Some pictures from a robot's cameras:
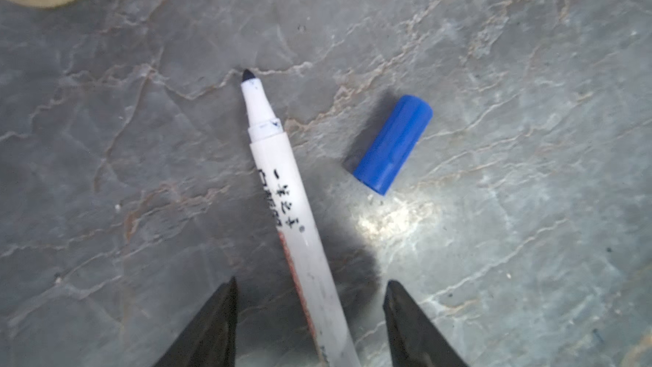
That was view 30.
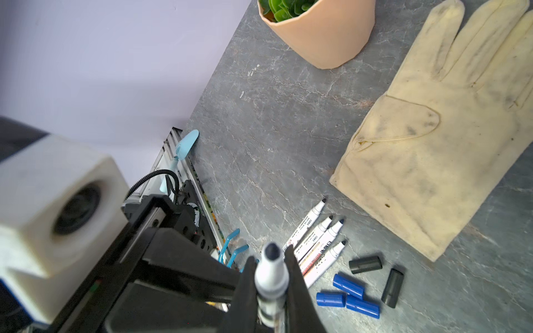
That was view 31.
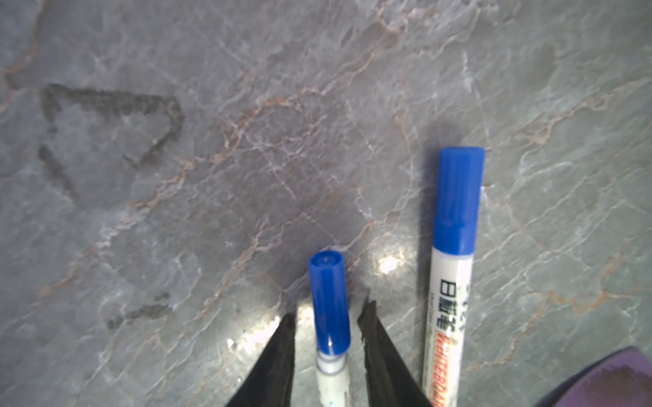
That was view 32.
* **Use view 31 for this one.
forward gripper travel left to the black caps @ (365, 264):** 80 millimeters
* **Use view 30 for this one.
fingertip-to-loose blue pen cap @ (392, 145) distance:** 64 millimeters
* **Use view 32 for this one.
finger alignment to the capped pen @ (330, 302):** right by 1 millimeter and up by 20 millimeters
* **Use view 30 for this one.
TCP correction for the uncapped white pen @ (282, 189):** left by 6 millimeters and up by 41 millimeters
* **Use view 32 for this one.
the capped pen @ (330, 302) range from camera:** 81 millimeters
